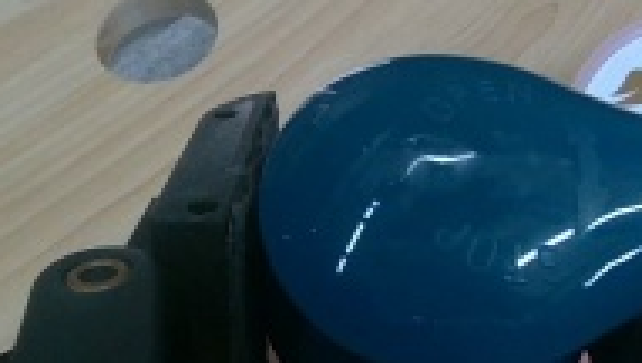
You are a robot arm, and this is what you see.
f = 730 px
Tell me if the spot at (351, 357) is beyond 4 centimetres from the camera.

yes

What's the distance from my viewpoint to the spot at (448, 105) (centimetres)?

8.1 centimetres

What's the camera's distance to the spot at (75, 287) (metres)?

0.073 metres

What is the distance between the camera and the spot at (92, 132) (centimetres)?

27.4 centimetres

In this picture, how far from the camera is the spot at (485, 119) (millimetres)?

79 millimetres

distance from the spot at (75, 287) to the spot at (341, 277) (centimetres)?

2.6 centimetres

